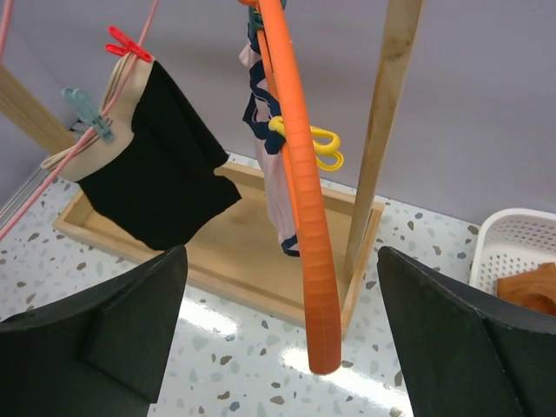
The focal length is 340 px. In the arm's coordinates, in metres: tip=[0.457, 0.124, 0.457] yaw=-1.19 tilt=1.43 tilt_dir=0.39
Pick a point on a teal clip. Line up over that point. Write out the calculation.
Teal clip: pixel (78, 97)
Going straight down, the gripper lands at: (309, 375)
Offset right in the image ≈ -0.195 m
Offset up in the image ≈ 0.191 m
Image right, in the arm's axes = (cos(yaw), sin(yaw)) = (cos(-1.19), sin(-1.19)) = (0.372, -0.928)
Image up, in the arm's axes = (-sin(yaw), cos(yaw)) = (0.928, 0.372)
Move = offset right * image right + offset up * image up = -0.195 * (0.372, -0.928) + 0.191 * (0.928, 0.372) = (0.105, 0.252) m
New position = tip + move = (0.457, 0.124) + (0.105, 0.252) = (0.562, 0.376) m
Length of the move = sqrt(0.105^2 + 0.252^2) = 0.273 m
Lined up already (within 0.02 m)? 0.273 >= 0.02, so no
